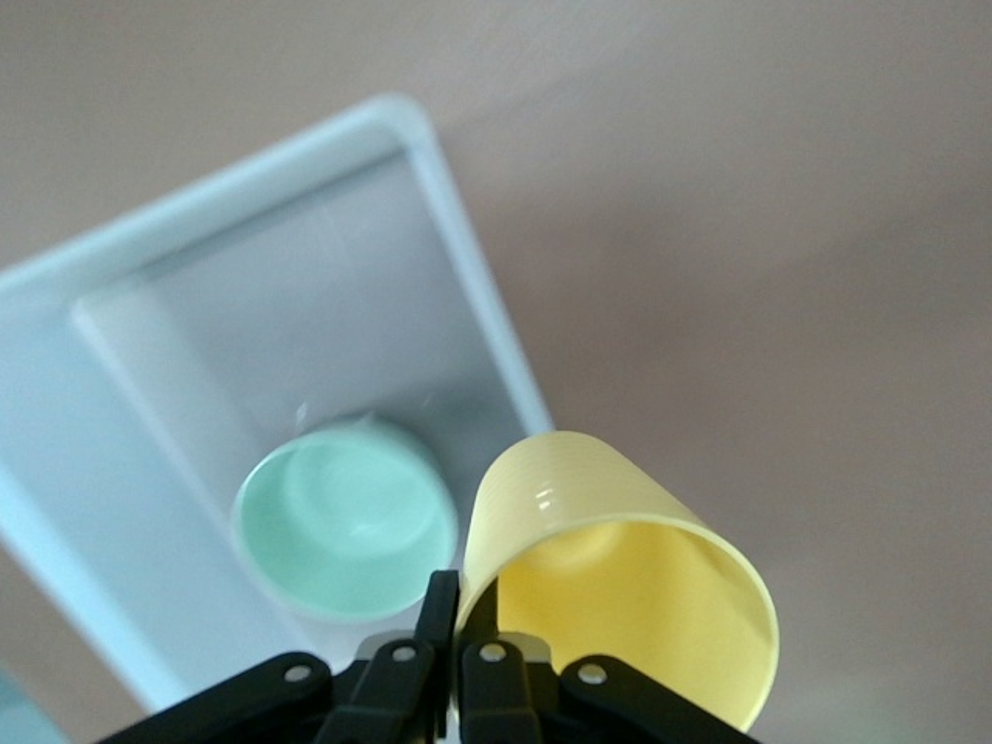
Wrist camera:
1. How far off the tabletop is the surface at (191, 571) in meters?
Approx. 0.000 m
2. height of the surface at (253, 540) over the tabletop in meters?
Approx. 0.030 m
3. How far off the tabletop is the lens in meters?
Approx. 0.327 m
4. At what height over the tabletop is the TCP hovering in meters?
Approx. 0.195 m
